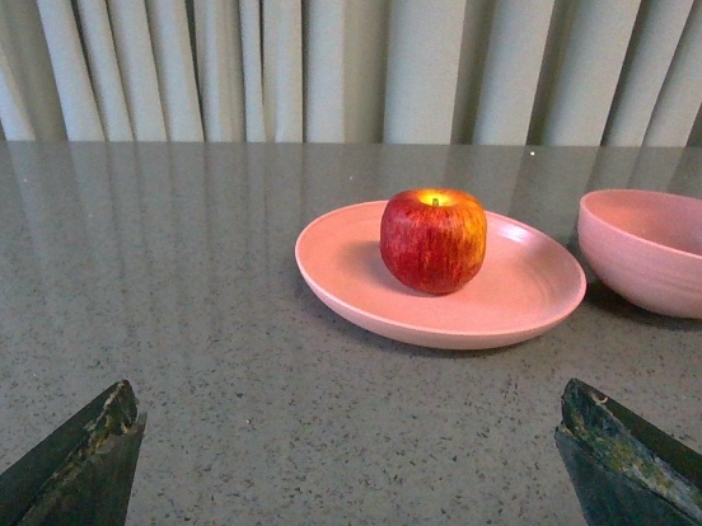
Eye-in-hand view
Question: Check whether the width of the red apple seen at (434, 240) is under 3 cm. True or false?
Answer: False.

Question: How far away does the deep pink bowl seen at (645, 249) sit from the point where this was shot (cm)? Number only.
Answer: 29.6

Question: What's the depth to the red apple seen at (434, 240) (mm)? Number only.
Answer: 314

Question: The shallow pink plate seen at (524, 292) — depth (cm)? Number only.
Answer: 34.6

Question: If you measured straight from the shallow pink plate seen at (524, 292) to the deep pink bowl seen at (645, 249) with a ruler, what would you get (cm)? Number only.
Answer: 7.5

